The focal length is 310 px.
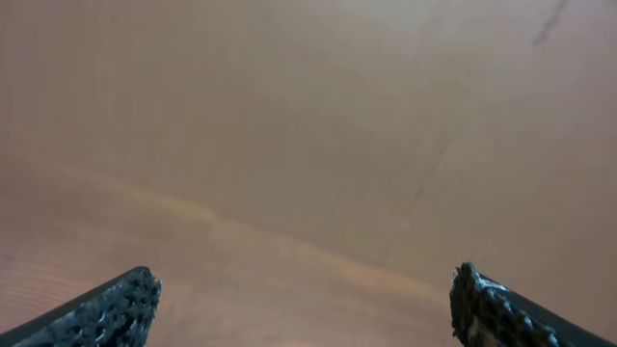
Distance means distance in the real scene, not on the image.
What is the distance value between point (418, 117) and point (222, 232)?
424 mm

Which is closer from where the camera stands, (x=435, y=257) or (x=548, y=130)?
(x=548, y=130)

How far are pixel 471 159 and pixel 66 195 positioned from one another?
28.64 inches

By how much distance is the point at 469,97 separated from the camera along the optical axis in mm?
575

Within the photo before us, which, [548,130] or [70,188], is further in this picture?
[548,130]

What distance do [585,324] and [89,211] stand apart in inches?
43.56

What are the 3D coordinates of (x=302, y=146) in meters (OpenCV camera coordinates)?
(-0.014, -0.051, 0.597)

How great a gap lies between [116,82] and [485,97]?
0.668 metres

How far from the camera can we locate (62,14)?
0.512 m

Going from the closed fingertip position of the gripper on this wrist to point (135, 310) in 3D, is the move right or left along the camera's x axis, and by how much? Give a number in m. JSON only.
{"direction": "left", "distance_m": 0.047}

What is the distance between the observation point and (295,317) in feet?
1.502

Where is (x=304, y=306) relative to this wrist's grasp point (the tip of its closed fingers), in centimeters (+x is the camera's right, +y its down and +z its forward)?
(-0.7, 17.2, 38.8)

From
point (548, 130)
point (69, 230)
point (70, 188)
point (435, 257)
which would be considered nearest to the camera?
point (69, 230)

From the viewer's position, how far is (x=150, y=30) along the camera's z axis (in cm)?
52.3

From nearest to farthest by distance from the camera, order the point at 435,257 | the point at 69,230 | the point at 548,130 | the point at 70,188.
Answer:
the point at 69,230 < the point at 70,188 < the point at 548,130 < the point at 435,257

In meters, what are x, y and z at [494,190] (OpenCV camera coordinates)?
(0.377, 0.033, 0.635)

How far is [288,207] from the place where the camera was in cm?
63.7

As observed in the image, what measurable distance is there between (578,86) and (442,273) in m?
0.450

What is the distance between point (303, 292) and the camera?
0.512 metres

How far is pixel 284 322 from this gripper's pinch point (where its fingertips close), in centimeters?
38.9

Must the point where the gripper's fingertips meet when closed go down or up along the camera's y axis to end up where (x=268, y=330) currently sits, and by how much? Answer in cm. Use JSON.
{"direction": "down", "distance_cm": 17.6}

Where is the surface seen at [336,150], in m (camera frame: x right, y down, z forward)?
(0.053, -0.045, 0.602)

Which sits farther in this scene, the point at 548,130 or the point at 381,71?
the point at 548,130

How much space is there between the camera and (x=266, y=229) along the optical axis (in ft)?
2.111

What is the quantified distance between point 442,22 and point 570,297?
2.304ft

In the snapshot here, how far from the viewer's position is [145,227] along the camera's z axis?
0.508 meters

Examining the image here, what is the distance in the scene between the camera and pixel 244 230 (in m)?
0.609
